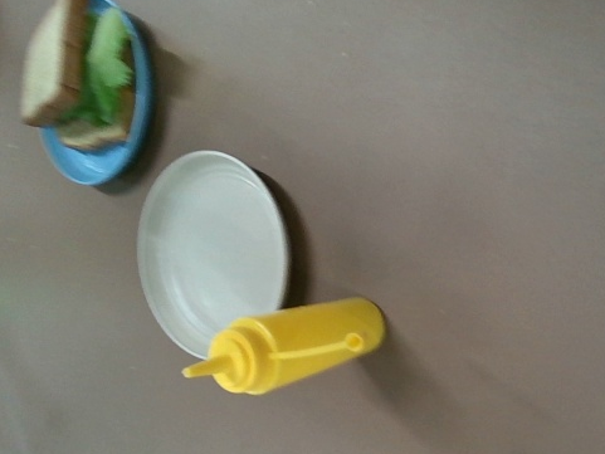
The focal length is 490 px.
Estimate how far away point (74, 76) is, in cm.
48.7
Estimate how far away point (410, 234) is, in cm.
38.0
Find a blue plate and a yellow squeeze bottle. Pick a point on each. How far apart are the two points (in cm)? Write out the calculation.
Blue plate: pixel (97, 166), depth ≈ 56.4 cm
Yellow squeeze bottle: pixel (269, 351), depth ≈ 28.4 cm
Gap in the image plane ≈ 32.2 cm
Depth gap = 56.4 − 28.4 = 28.0 cm
Total distance = √(gap in the image plane² + depth gap²) = √(32.2² + 28.0²) = 42.7 cm
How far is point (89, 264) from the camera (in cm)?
60.6
